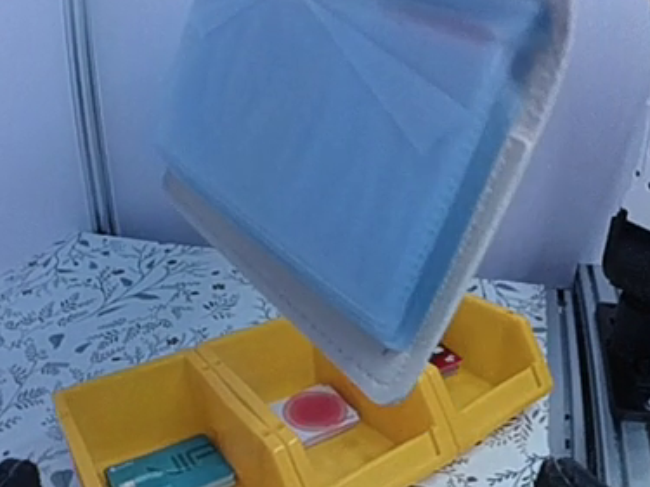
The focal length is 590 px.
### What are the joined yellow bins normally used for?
Storing and sorting small items

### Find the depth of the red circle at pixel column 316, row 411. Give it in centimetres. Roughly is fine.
roughly 48 centimeters

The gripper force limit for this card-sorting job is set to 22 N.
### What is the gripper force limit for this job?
22 N

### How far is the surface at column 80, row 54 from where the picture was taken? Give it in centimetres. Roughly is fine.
roughly 83 centimeters

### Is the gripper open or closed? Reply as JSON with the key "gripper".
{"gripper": "open"}

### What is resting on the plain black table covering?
The table covering isn't plain black but white with a dark leafy pattern, and a row of bins rests on it.

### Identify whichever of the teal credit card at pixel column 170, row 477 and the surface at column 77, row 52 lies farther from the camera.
the surface at column 77, row 52

